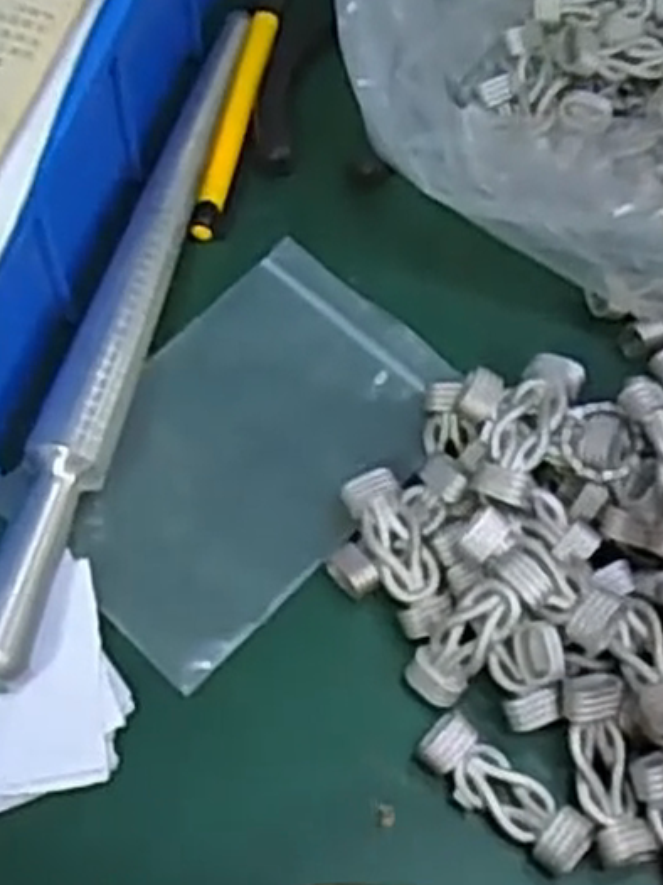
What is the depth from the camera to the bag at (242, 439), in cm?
34.9
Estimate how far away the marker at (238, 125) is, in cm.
39.6
